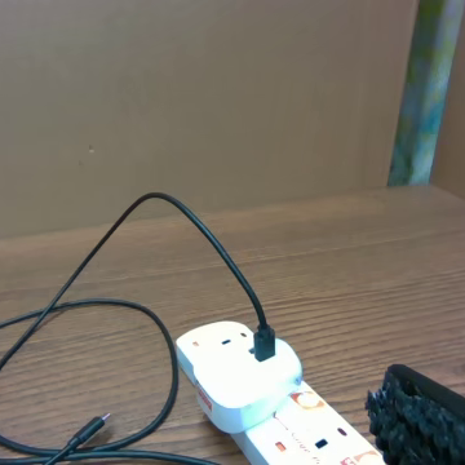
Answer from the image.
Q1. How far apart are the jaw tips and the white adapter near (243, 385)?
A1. roughly 179 mm

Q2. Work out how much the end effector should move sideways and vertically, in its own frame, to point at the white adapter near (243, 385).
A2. right 39 mm, then down 123 mm

